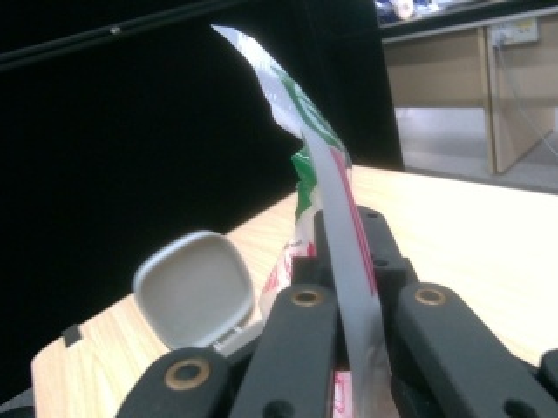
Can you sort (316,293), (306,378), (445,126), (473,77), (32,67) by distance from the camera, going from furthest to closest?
1. (445,126)
2. (473,77)
3. (32,67)
4. (316,293)
5. (306,378)

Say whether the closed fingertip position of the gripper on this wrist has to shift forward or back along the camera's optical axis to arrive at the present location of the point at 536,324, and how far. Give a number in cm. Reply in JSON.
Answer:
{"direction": "forward", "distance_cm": 19.9}

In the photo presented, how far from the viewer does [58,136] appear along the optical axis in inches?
40.21

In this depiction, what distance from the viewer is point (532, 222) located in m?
0.424

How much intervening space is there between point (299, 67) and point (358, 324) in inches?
55.47

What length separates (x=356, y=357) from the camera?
2.92 inches

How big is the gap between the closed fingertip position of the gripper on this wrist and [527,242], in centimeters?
38.9

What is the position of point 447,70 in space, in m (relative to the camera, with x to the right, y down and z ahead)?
(0.785, -0.647, 1.703)

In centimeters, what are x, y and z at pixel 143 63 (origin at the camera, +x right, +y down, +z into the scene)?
(-36.8, -40.0, 107.0)

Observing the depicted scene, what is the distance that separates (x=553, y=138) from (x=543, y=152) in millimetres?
172

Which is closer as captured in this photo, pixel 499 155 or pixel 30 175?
pixel 30 175

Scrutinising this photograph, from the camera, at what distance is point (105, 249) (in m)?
1.130

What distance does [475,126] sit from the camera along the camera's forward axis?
2.195m

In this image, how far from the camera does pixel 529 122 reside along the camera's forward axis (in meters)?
1.777

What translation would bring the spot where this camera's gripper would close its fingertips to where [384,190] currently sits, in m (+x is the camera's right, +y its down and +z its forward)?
(0.154, -0.036, 0.494)

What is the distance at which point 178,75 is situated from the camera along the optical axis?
1108 mm

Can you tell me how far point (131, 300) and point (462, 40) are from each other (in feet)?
5.454

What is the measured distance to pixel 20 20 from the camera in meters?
0.959

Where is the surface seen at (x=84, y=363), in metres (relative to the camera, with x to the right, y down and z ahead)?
(-0.234, 0.187, 0.477)

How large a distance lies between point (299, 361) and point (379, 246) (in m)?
0.042

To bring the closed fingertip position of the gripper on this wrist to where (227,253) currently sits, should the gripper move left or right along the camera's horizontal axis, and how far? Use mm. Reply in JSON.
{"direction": "left", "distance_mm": 54}

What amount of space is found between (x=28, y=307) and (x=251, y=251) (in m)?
0.853

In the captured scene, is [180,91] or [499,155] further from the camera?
[499,155]

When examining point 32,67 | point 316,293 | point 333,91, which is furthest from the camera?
point 333,91

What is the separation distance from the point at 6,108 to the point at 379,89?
1138mm

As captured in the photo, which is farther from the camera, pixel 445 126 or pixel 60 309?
pixel 445 126

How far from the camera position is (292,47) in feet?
4.425
